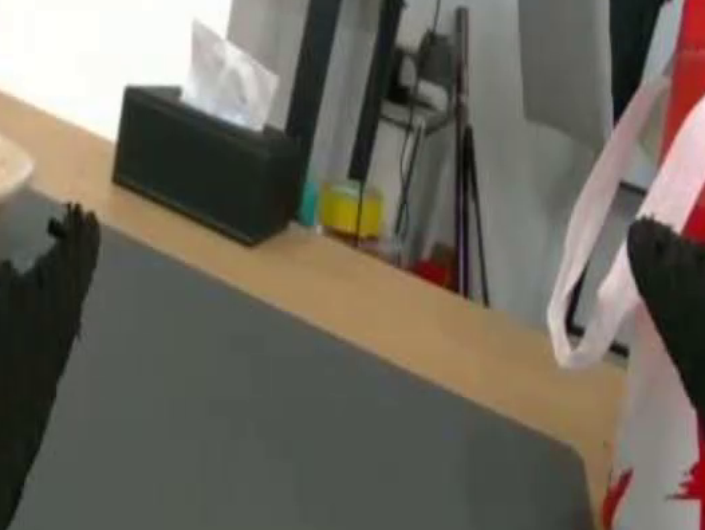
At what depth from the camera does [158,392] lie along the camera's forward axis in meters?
0.460

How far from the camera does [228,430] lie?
45.1cm

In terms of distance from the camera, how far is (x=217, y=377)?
1.642 feet

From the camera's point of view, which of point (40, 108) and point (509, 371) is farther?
point (40, 108)

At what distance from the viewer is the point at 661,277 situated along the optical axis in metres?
0.116

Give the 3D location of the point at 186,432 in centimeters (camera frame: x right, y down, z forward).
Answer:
(-11.1, 8.4, 43.3)

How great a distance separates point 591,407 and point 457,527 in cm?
30.5

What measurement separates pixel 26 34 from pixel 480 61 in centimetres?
244.4

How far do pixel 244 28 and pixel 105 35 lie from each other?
210mm

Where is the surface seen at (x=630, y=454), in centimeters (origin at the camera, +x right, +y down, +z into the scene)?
(15.7, 8.0, 38.1)

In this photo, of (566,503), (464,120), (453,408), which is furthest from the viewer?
(464,120)

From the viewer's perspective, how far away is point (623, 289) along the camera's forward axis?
309 mm

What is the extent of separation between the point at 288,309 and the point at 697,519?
1.348 feet

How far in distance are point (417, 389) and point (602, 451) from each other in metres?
0.177

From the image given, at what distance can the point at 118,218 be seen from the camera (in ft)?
2.312

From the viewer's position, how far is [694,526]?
30.4cm

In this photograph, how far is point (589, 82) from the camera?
1.740 meters

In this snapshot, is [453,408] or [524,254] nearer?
[453,408]

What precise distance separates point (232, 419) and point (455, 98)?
247.8cm

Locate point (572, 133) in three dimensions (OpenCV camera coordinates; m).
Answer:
(0.627, -0.281, 1.897)

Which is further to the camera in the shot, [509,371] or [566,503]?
[509,371]

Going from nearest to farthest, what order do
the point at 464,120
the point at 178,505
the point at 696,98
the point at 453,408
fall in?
the point at 696,98 → the point at 178,505 → the point at 453,408 → the point at 464,120

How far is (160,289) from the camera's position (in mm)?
589
